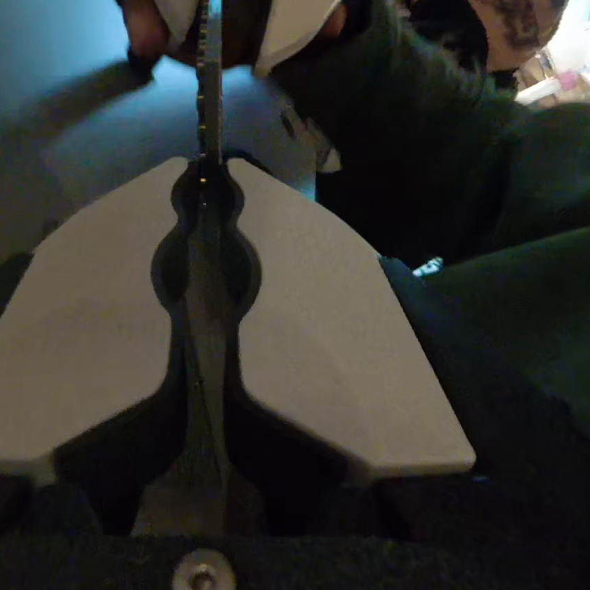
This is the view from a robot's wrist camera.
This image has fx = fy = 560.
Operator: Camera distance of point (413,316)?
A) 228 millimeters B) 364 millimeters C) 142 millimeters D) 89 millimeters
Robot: D) 89 millimeters
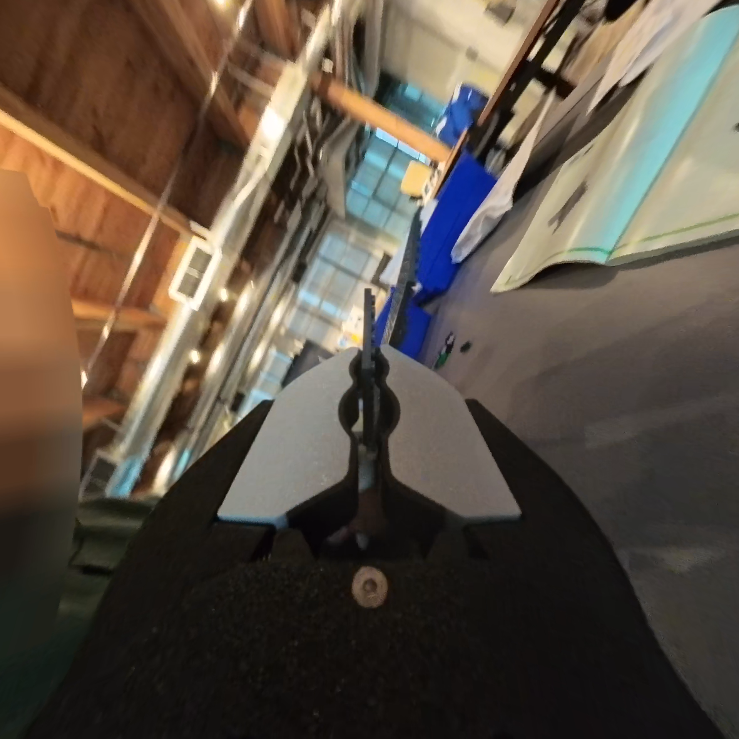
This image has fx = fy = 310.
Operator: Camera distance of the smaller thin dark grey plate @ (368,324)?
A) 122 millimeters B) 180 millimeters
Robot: A) 122 millimeters
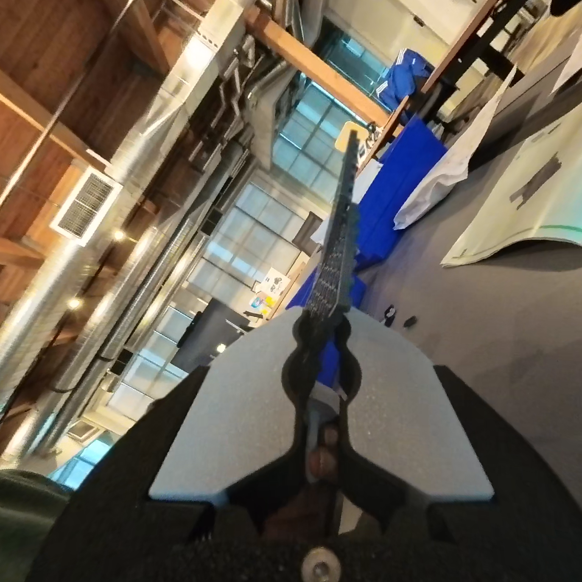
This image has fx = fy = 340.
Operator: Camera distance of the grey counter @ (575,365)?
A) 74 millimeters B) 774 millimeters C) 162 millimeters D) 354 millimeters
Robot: C) 162 millimeters
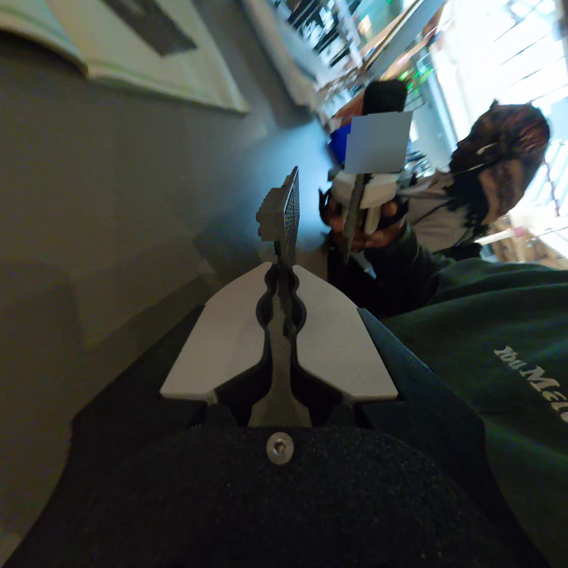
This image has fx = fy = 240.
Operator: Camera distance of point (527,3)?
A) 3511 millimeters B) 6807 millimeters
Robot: A) 3511 millimeters
